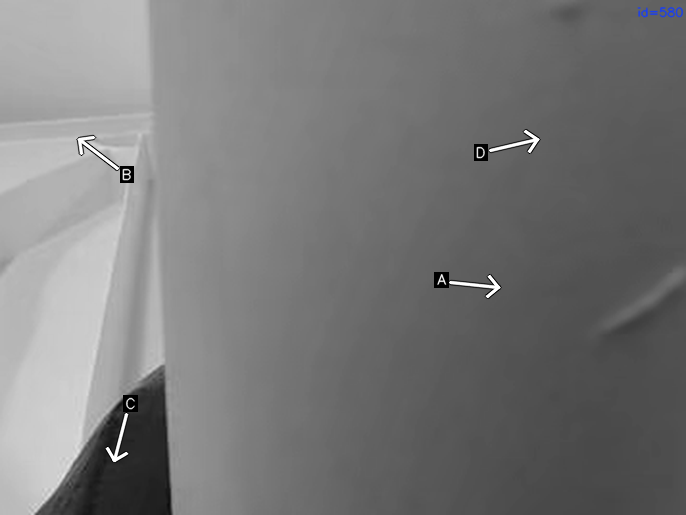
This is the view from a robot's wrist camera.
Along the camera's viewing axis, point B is 42 centimetres out.
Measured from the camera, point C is 7 centimetres away.
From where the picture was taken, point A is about 5 centimetres away.
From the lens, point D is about 5 centimetres away.
